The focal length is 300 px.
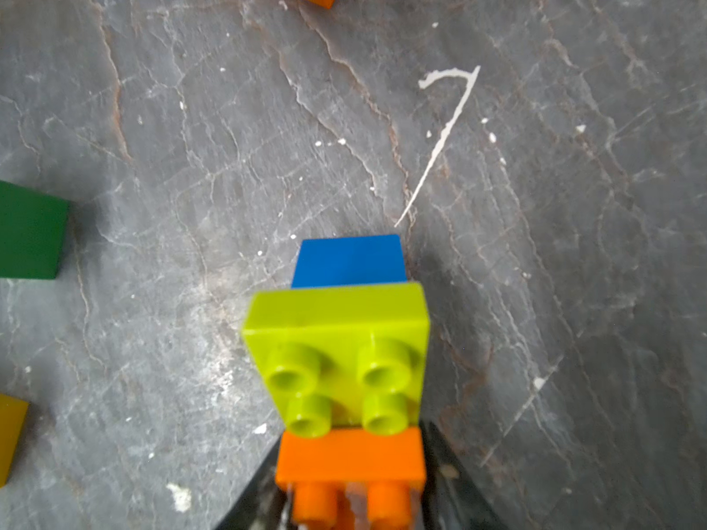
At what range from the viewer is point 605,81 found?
0.372 ft

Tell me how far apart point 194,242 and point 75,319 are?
56mm

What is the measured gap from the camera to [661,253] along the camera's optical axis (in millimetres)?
107

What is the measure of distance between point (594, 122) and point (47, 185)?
0.22 meters

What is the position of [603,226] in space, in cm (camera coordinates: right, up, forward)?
(9.5, 1.4, 10.9)

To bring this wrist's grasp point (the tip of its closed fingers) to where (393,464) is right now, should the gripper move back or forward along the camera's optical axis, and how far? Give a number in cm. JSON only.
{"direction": "back", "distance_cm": 3.0}

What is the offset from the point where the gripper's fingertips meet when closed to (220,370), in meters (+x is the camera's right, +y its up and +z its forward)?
(-0.055, 0.013, 0.022)

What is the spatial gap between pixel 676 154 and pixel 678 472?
109mm

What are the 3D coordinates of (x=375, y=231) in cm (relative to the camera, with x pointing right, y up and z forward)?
(0.9, 1.2, 11.6)

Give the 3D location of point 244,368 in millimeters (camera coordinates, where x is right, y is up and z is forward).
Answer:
(-42, -37, 116)

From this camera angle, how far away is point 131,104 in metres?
0.13

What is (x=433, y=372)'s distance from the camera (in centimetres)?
11.0

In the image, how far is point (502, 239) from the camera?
112mm

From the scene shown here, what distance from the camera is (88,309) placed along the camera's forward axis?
0.12 m

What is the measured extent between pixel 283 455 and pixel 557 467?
10.0 centimetres

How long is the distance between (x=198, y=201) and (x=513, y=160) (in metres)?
0.13

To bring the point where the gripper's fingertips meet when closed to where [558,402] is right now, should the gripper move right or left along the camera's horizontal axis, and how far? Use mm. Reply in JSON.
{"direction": "right", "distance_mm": 71}

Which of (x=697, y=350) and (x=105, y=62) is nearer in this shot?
(x=697, y=350)

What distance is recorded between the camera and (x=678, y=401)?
102 mm

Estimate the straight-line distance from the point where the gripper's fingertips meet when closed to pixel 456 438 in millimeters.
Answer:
37

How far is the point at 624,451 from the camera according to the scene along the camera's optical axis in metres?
0.10

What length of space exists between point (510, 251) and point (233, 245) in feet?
0.35

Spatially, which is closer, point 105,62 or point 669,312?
point 669,312

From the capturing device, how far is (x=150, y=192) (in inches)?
4.93
